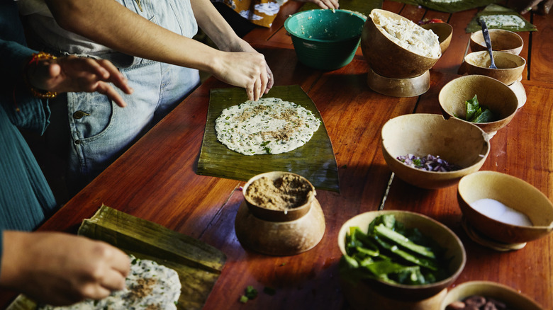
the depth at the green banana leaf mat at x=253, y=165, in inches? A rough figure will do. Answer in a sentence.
I'd say 40 inches.

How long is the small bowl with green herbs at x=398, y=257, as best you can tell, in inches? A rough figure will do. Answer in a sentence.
I make the small bowl with green herbs at x=398, y=257 about 7 inches.

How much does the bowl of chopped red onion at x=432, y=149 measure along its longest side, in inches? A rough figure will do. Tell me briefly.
8 inches.

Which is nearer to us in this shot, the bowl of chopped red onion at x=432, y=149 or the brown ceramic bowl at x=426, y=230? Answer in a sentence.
The closer one is the brown ceramic bowl.

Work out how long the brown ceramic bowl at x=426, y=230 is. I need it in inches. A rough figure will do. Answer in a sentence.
I'd say 7 inches.

